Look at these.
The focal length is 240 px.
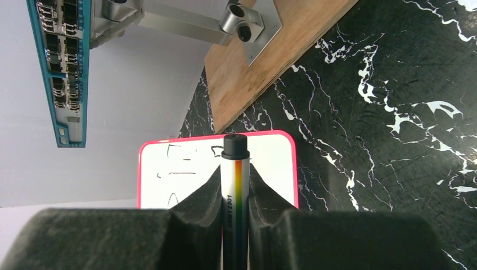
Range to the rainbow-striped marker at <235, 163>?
9.0 centimeters.

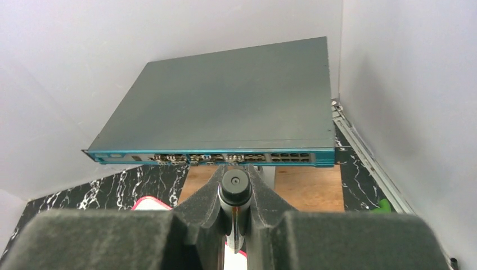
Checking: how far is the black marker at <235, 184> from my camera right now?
9.5 centimeters.

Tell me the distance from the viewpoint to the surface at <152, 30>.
56.5 centimeters.

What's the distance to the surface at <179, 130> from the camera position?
42.7 centimeters.

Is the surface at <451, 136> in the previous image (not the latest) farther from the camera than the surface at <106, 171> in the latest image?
No.

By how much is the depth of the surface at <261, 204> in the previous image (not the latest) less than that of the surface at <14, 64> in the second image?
47.7 centimeters.

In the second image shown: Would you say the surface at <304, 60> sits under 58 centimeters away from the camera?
Yes.

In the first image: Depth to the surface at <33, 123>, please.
64.2 centimeters.

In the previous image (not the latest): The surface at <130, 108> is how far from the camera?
70.9 centimeters.

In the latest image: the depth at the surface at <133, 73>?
62.9 centimeters.

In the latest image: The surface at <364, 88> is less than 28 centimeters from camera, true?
No.

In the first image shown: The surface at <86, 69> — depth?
27.1 centimeters.

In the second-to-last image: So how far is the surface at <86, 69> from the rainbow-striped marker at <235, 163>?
26.2 centimeters.

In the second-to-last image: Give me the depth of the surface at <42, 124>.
65.1 centimeters.

